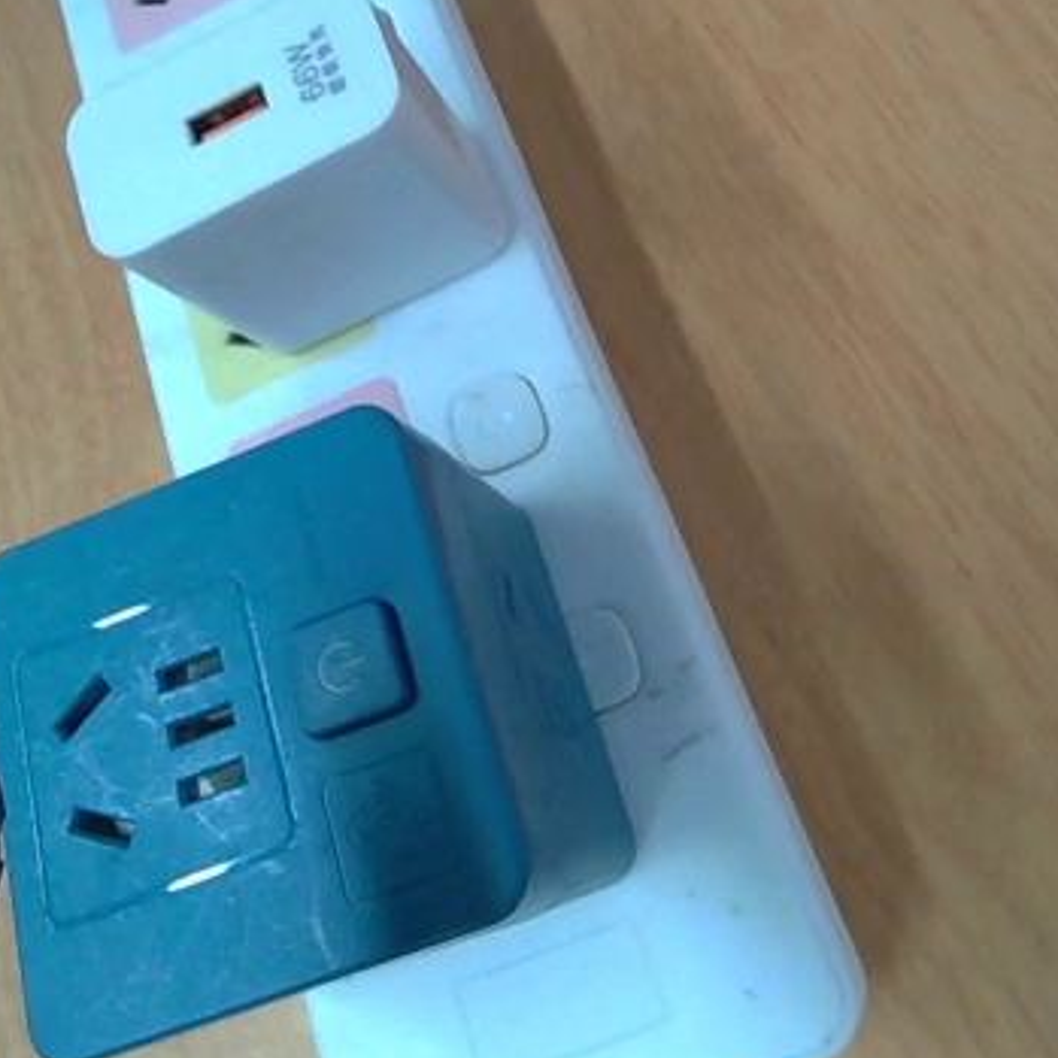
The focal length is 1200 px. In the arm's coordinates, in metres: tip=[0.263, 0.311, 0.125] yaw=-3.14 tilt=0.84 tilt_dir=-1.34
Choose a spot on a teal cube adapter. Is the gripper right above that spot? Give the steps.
Teal cube adapter: pixel (301, 750)
Going straight down, the gripper lands at: (682, 791)
Gap right in the picture ≈ -0.033 m
Gap up in the picture ≈ 0.004 m
Picture right, in the arm's axes = (cos(yaw), sin(yaw)) = (cos(-3.14), sin(-3.14)) = (-1.000, -0.002)
Picture up, in the arm's axes = (-sin(yaw), cos(yaw)) = (0.002, -1.000)
Move = gap right × picture right + gap up × picture up = -0.033 × (-1.000, -0.002) + 0.004 × (0.002, -1.000) = (0.033, -0.004) m
New position = tip + move = (0.263, 0.311) + (0.033, -0.004) = (0.296, 0.307) m
Distance to move = √(0.033² + (-0.004)²) = 0.033 m
Lined up (within 0.02 m)? 0.033 ≥ 0.02, so no
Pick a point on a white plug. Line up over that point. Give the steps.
White plug: pixel (280, 174)
Going straight down, the gripper lands at: (682, 791)
Gap right in the picture ≈ -0.045 m
Gap up in the picture ≈ 0.079 m
Picture right, in the arm's axes = (cos(yaw), sin(yaw)) = (cos(-3.14), sin(-3.14)) = (-1.000, -0.002)
Picture up, in the arm's axes = (-sin(yaw), cos(yaw)) = (0.002, -1.000)
Move = gap right × picture right + gap up × picture up = -0.045 × (-1.000, -0.002) + 0.079 × (0.002, -1.000) = (0.045, -0.079) m
New position = tip + move = (0.263, 0.311) + (0.045, -0.079) = (0.308, 0.232) m
Distance to move = √(0.045² + (-0.079)²) = 0.091 m
Lined up before the move (within 0.02 m)? 0.091 ≥ 0.02, so no
